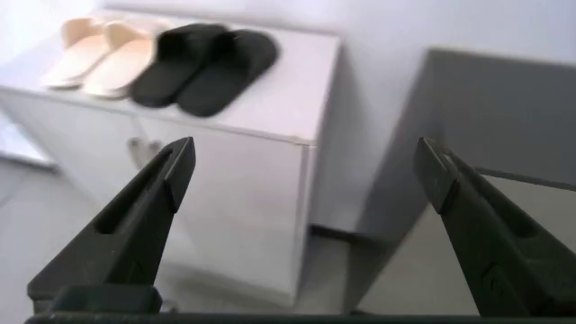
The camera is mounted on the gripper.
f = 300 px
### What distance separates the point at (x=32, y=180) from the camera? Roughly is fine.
43 inches

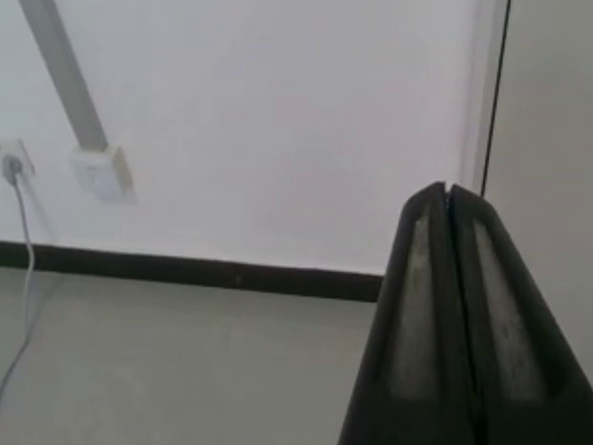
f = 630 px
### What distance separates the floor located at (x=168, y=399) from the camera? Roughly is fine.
36 inches

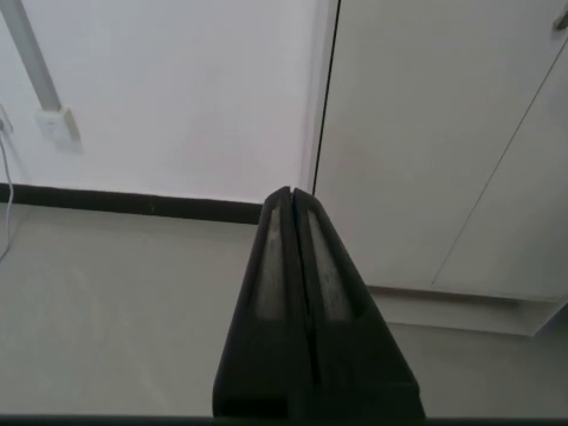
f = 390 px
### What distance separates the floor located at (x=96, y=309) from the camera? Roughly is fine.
28 inches

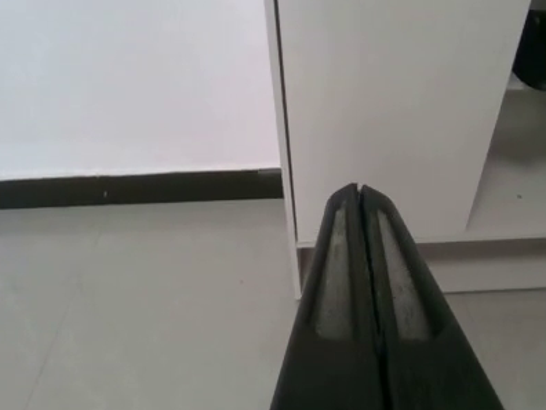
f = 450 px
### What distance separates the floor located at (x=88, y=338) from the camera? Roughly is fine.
25 inches

